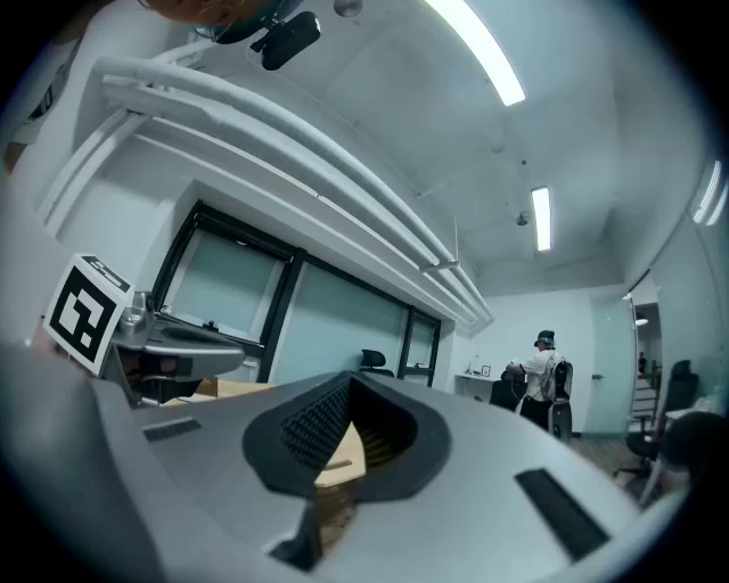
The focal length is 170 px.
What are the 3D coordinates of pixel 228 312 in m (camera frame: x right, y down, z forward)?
(-0.933, 0.151, 1.057)

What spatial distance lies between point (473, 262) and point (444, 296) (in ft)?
5.360

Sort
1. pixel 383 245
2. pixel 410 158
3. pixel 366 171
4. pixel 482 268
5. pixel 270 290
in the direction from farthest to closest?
1. pixel 482 268
2. pixel 410 158
3. pixel 383 245
4. pixel 270 290
5. pixel 366 171

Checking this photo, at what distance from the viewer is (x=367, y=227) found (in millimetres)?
1308

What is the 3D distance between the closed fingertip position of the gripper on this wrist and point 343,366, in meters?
1.658

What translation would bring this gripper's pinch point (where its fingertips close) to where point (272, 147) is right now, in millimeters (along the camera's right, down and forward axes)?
(-445, -813, 585)

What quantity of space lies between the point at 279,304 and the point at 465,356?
10.589ft

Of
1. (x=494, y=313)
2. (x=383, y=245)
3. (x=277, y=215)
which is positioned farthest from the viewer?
(x=494, y=313)

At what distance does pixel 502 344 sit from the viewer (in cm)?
254.2

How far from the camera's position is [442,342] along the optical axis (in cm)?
258.7

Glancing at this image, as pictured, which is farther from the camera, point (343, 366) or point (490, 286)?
point (490, 286)

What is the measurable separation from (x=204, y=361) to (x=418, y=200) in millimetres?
2440

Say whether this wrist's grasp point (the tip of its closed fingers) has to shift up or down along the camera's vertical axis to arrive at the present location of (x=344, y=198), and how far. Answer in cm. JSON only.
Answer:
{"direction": "up", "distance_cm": 63.2}

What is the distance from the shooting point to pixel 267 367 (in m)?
1.109

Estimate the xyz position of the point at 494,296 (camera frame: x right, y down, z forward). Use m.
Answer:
(2.765, 0.104, 2.961)

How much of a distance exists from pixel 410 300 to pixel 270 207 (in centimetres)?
173.3

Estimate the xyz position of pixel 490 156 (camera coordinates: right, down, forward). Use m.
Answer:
(1.423, -1.462, 1.298)

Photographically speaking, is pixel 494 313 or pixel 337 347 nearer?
pixel 337 347

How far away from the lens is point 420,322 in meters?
2.484

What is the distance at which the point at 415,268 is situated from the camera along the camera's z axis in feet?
5.670

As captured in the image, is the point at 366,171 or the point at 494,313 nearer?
the point at 366,171

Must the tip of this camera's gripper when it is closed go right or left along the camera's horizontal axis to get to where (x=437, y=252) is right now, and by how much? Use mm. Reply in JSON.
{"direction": "right", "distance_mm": 662}

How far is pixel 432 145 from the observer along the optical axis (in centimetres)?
143.5

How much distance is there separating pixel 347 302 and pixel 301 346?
619 mm

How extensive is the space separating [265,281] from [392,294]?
1347mm

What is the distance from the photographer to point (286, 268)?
51.17 inches

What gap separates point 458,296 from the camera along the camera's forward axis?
6.966 ft
